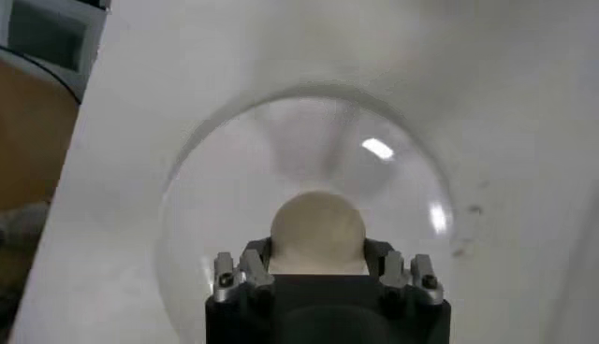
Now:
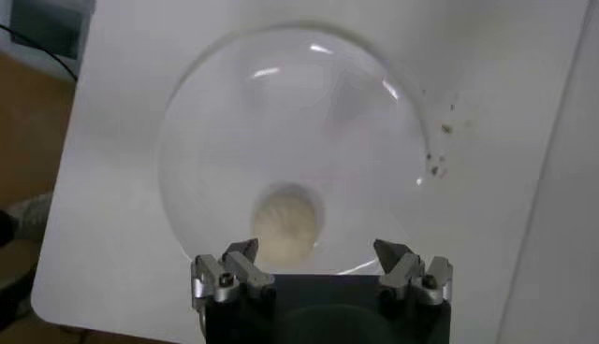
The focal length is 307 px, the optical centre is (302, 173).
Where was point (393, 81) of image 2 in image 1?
[423, 155]
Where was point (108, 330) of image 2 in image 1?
out of view
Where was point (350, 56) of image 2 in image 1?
[378, 126]
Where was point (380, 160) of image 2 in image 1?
[402, 239]
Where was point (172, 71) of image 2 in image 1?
[179, 130]
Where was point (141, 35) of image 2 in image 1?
[147, 89]
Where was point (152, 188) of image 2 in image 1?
[148, 258]
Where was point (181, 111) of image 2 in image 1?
[186, 178]
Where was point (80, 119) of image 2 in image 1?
[71, 178]
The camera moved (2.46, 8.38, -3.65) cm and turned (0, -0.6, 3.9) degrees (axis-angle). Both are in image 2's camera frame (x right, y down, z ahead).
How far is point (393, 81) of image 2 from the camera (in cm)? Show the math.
Match in image 1: (423, 155)
Lens distortion: small
Corrected for the turn = (423, 155) rotated by (0, 0.6, -3.9) degrees = (425, 147)
Shift in y = 147 − 81 = 66 px
Pixels from centre = 147 − 173 = -26 px
Depth = (focal length × move down − pixels from centre × move ahead) / shift = (307 × 8.38 − (-26) × (-3.65)) / 66 = (2572.66 − 94.9) / 66 = 2477.76 / 66 = 37.5 cm
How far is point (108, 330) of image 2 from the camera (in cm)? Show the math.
Match in image 1: out of view, so can't triangulate
Estimated depth ≈ 37.0 cm
